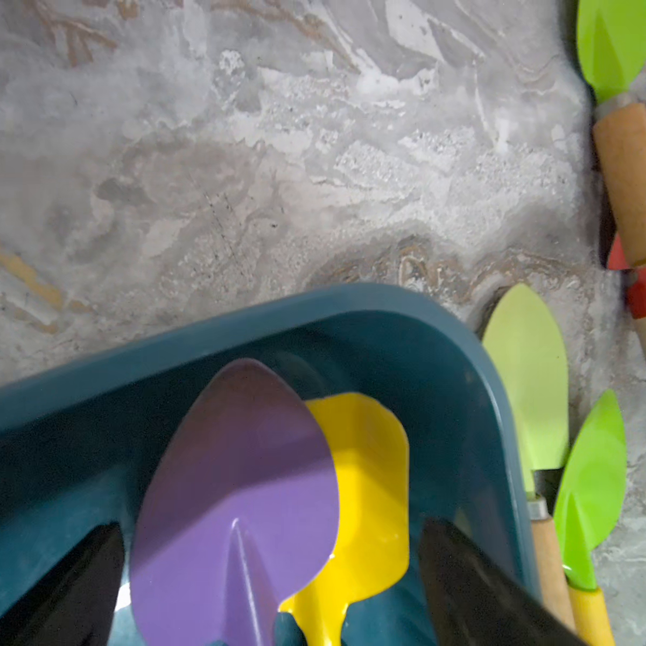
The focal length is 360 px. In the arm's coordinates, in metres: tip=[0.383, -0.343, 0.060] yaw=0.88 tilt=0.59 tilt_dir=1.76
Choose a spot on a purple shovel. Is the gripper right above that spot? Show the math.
Purple shovel: at (236, 532)
Where the gripper would land: (251, 506)
Offset right in the image ≈ -0.004 m
Offset up in the image ≈ -0.009 m
Image right, in the arm's axes = (cos(yaw), sin(yaw)) = (cos(0.88), sin(0.88)) = (0.637, 0.771)
Image up, in the arm's axes = (-sin(yaw), cos(yaw)) = (-0.771, 0.637)
Move = offset right · image right + offset up · image up = -0.004 · (0.637, 0.771) + (-0.009) · (-0.771, 0.637) = (0.004, -0.009) m
Goal = tip + move = (0.383, -0.343) + (0.004, -0.009) = (0.387, -0.352) m
Distance to move = √(0.004² + (-0.009)²) = 0.010 m
Lined up (within 0.02 m)? 0.010 < 0.02, so yes
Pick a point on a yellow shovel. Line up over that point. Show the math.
Yellow shovel: at (365, 434)
Where the gripper would land: (251, 506)
Offset right in the image ≈ 0.035 m
Offset up in the image ≈ 0.019 m
Image right, in the arm's axes = (cos(yaw), sin(yaw)) = (cos(0.88), sin(0.88)) = (0.637, 0.771)
Image up, in the arm's axes = (-sin(yaw), cos(yaw)) = (-0.771, 0.637)
Move = offset right · image right + offset up · image up = 0.035 · (0.637, 0.771) + 0.019 · (-0.771, 0.637) = (0.008, 0.039) m
Goal = tip + move = (0.383, -0.343) + (0.008, 0.039) = (0.391, -0.304) m
Distance to move = √(0.008² + 0.039²) = 0.040 m
Lined up before moving (within 0.02 m)? 0.040 ≥ 0.02, so no
